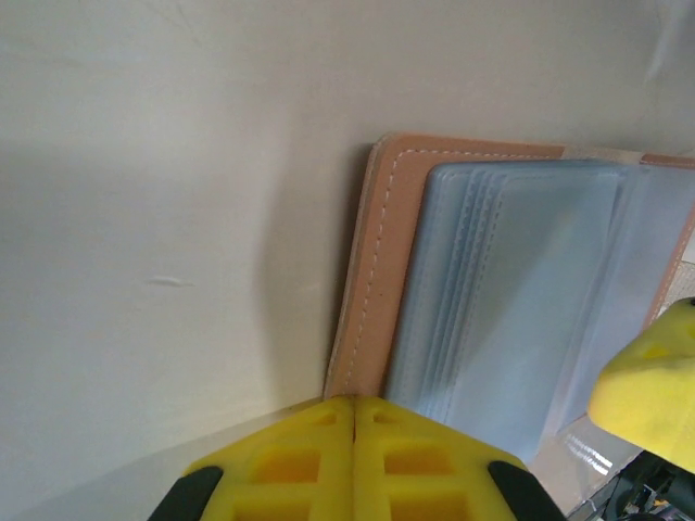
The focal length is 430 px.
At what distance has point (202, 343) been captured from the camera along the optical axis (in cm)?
6.8

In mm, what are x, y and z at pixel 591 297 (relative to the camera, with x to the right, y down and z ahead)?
(75, 12, 130)

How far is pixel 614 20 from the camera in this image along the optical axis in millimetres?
100

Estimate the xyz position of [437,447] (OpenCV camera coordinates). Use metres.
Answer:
(0.015, 0.031, 0.070)

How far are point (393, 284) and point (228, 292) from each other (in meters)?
0.030

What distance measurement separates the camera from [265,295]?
72mm

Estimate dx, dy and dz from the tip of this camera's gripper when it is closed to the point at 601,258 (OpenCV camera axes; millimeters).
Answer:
(72, -35, 30)

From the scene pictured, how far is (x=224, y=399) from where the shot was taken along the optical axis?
0.075 m

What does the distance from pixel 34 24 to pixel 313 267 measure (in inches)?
1.91

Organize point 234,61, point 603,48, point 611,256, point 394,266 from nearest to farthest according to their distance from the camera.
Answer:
point 234,61 → point 394,266 → point 603,48 → point 611,256

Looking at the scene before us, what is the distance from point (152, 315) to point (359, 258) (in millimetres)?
34

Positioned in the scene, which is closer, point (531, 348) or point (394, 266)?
point (394, 266)

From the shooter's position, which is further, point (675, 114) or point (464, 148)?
point (675, 114)

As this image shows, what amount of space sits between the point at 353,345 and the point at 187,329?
0.031 meters

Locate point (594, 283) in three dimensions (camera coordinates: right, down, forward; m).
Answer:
(0.074, 0.007, 0.127)

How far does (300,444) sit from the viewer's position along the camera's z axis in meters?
0.071

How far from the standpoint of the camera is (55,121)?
4.7 cm

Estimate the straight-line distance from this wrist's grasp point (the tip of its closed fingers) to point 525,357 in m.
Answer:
0.051

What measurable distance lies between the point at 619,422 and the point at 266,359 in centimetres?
8.4

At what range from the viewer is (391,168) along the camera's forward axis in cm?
7.0

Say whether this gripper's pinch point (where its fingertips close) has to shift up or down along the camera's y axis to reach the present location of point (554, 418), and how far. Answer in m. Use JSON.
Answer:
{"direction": "down", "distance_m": 0.021}

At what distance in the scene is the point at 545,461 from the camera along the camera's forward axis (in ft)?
0.636

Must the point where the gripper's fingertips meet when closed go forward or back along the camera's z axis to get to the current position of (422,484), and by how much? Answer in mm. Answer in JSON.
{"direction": "back", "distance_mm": 35}

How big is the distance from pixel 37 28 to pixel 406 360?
2.93 inches

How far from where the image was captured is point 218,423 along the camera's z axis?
0.076m

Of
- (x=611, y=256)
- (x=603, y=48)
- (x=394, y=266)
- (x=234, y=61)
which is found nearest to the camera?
(x=234, y=61)
